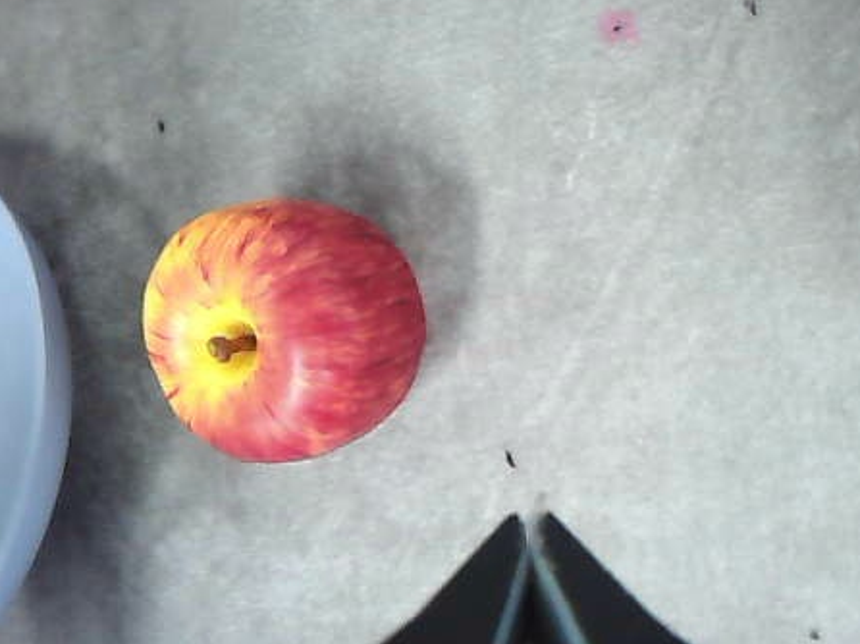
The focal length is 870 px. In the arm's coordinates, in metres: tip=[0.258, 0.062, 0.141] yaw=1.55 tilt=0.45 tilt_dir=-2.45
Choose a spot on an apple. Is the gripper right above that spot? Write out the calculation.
Apple: pixel (286, 328)
Where the gripper would land: (665, 439)
Gap right in the image ≈ -0.088 m
Gap up in the image ≈ 0.032 m
Image right, in the arm's axes = (cos(yaw), sin(yaw)) = (cos(1.55), sin(1.55)) = (0.021, 1.000)
Image up, in the arm's axes = (-sin(yaw), cos(yaw)) = (-1.000, 0.021)
Move = gap right × image right + gap up × image up = -0.088 × (0.021, 1.000) + 0.032 × (-1.000, 0.021) = (-0.034, -0.087) m
Goal = tip + move = (0.258, 0.062) + (-0.034, -0.087) = (0.224, -0.025) m
Distance to move = √((-0.034)² + (-0.087)²) = 0.093 m
Lined up (within 0.02 m)? 0.093 ≥ 0.02, so no
